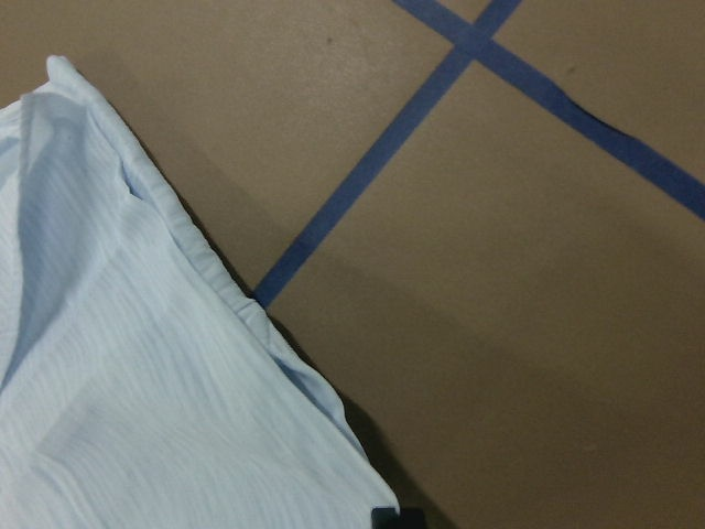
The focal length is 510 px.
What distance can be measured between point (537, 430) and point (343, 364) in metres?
0.08

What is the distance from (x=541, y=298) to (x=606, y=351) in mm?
28

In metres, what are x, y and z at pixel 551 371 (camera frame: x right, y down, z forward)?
(0.072, 0.040, 0.186)

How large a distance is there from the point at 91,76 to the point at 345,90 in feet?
0.45

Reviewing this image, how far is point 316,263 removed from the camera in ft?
0.71

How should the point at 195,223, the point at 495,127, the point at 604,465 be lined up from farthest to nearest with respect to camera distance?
the point at 195,223, the point at 495,127, the point at 604,465

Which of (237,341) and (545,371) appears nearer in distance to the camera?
(545,371)

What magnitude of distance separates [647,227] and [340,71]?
0.448 feet

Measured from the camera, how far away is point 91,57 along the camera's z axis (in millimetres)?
261

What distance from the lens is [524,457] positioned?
18.5 cm

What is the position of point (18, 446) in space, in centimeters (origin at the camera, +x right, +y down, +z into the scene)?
(-16.0, 8.8, 24.1)

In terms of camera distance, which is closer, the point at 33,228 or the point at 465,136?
the point at 465,136

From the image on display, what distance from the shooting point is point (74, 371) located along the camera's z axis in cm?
23.8

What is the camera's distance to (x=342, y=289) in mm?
211

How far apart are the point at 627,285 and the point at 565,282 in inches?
0.81

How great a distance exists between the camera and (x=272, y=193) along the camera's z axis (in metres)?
0.22

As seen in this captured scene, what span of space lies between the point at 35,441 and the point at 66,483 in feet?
0.09

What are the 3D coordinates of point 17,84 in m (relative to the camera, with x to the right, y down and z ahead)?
(-0.183, -0.097, 0.275)

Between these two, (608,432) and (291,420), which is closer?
(608,432)

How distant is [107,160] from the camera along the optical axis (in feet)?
0.78

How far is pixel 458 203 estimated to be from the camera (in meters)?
0.20

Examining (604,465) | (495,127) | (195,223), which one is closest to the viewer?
(604,465)

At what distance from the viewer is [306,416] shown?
20.0 cm
